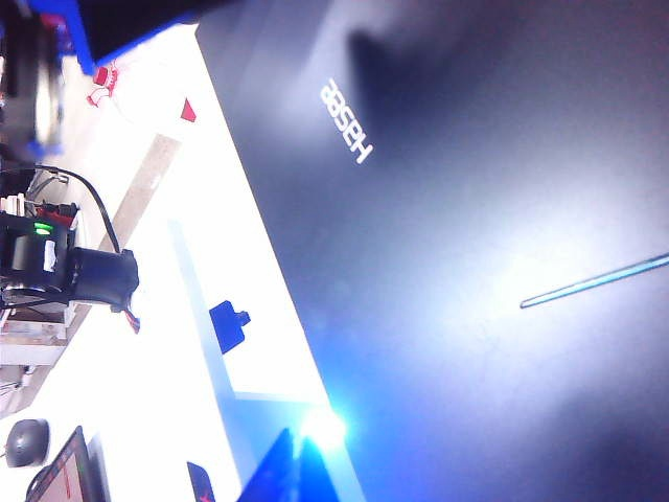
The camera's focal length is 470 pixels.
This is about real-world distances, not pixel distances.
Now find how far point (409, 170) is from point (616, 75).
=> 7.6 centimetres
Now find how far point (613, 17) is from point (389, 62).
=> 8.9 centimetres
Now find how far point (466, 91) is from point (637, 162).
=> 6.6 centimetres
what is distance of point (466, 91) to the camera
=> 17.5 centimetres
At what distance from the camera does point (616, 75) appear?
=> 13.9 centimetres
